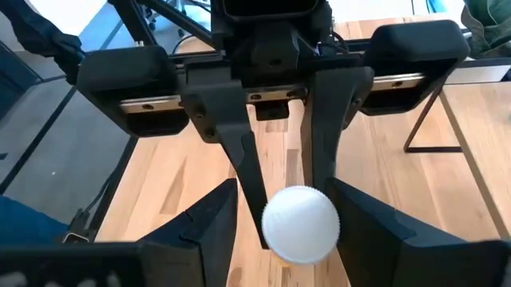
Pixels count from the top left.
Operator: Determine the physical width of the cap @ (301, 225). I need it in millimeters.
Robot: Best guess: 27 mm.
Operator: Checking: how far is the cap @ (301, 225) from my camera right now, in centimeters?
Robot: The camera is 8.7 cm from the cap @ (301, 225).
